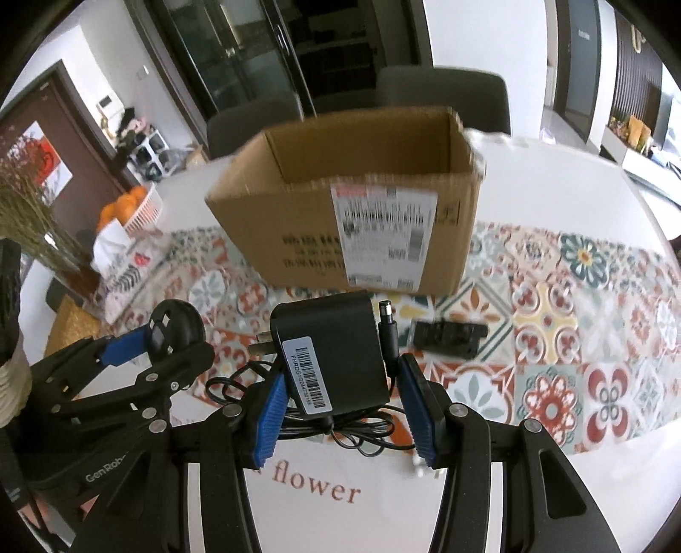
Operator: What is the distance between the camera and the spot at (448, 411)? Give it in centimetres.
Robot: 7.3cm
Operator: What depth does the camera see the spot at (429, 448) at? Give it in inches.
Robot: 2.6in
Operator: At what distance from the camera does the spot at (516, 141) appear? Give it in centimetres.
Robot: 40.5cm
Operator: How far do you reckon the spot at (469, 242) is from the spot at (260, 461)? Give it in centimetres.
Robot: 20.7cm
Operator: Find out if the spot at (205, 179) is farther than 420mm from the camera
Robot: yes
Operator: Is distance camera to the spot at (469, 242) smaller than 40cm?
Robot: yes
